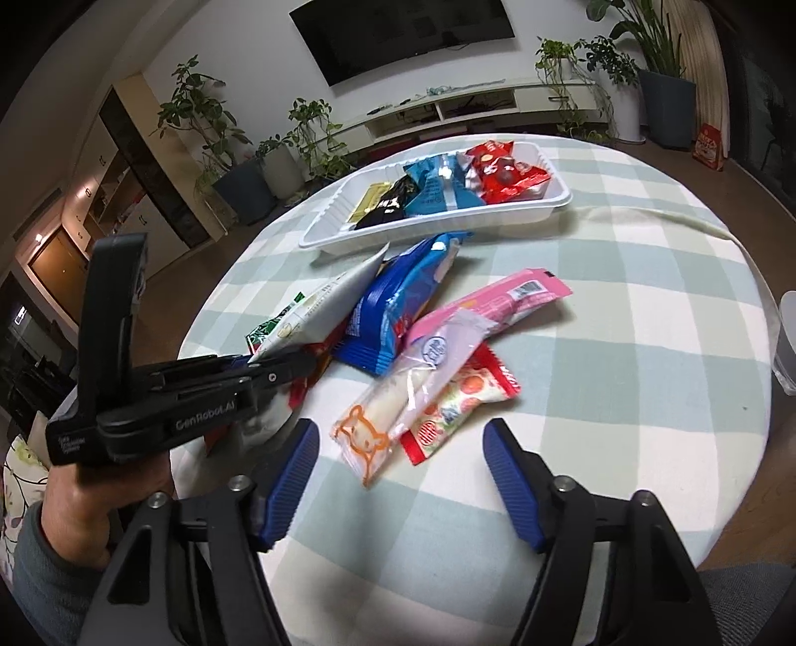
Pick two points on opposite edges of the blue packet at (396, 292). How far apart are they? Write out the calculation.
True span ≈ 3.9 cm
Edge pixels: (375, 279), (423, 308)
Span in pixels = √((423 − 375)² + (308 − 279)²) = 56 px
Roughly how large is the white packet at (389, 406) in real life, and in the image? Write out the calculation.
True span ≈ 11.3 cm
Edge pixels: (346, 460), (467, 310)
Span in pixels = √((467 − 346)² + (460 − 310)²) = 193 px
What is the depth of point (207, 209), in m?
2.367
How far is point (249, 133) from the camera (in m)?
1.839
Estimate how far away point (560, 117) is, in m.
1.300
